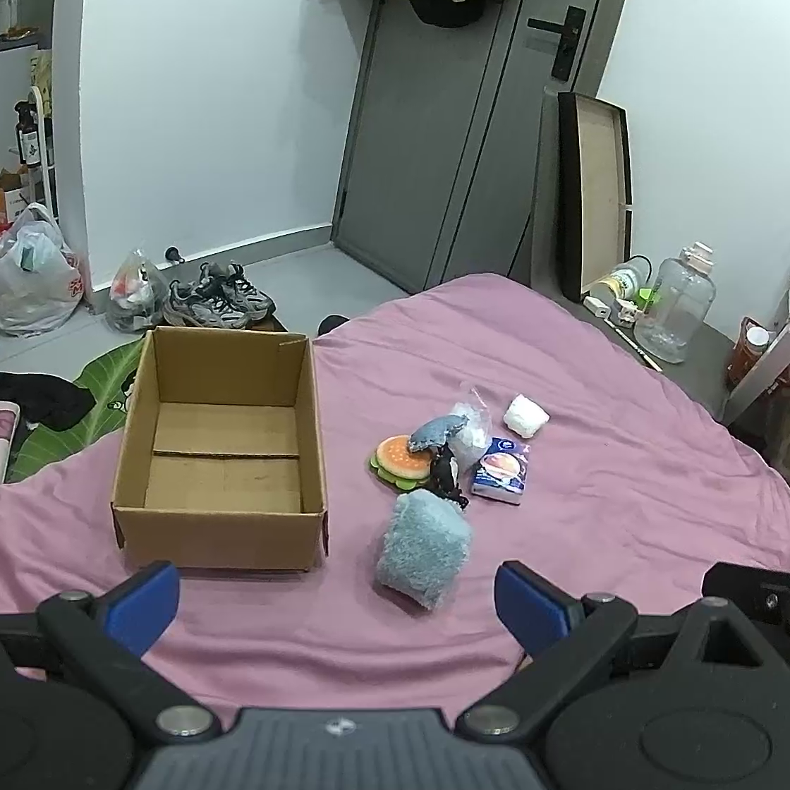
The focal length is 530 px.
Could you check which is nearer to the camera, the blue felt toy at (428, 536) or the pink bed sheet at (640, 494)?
the blue felt toy

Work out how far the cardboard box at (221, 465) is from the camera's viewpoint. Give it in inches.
18.3 inches

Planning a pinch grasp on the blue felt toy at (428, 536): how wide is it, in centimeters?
6.1 centimeters

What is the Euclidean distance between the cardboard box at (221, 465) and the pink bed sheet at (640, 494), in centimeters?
44.2 centimeters

